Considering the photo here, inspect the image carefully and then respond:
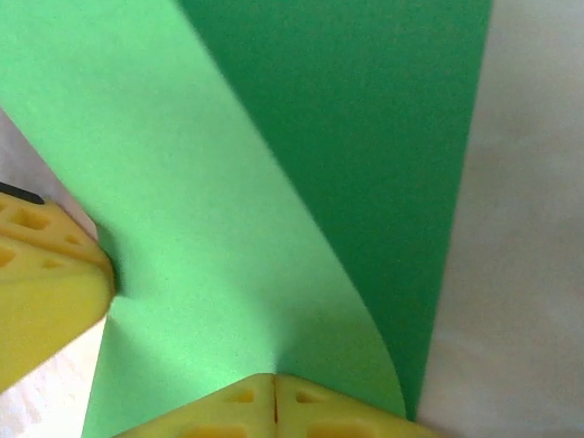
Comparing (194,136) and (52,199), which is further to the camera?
(52,199)

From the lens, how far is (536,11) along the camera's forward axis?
50mm

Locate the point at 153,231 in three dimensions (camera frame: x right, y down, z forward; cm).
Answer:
(-3.4, 0.3, 10.6)

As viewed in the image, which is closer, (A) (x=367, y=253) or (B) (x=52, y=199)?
(A) (x=367, y=253)

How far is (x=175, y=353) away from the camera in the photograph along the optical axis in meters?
0.113

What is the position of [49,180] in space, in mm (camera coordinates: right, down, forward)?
(-79, -13, 141)

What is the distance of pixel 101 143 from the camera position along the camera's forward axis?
112 millimetres

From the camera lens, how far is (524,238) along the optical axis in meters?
0.056

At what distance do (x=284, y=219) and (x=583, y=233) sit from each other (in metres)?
0.044

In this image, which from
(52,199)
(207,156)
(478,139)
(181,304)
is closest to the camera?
(478,139)

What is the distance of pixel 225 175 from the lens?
0.084 m

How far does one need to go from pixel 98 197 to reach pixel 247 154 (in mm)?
62

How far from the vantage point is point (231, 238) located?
88 millimetres

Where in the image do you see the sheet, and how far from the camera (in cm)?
(251, 180), 8.1 cm

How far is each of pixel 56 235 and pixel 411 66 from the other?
0.355 feet

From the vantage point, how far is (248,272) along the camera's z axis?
0.087 m

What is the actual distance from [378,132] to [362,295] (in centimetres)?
2.6

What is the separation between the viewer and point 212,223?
9.1 cm
